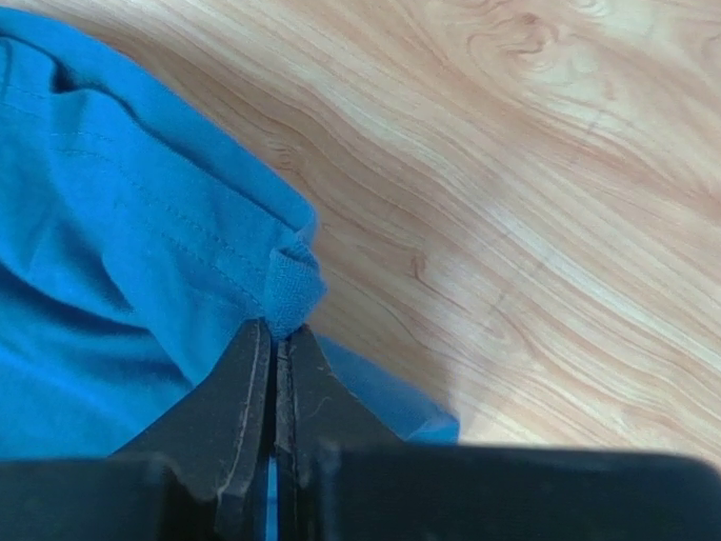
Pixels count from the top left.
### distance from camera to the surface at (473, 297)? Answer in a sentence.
The surface at (473, 297) sits about 22.7 cm away.

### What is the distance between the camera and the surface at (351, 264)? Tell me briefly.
Approximately 22.2 cm.

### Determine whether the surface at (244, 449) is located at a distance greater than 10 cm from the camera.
No.

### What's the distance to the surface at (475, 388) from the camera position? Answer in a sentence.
It's about 23.6 cm away.

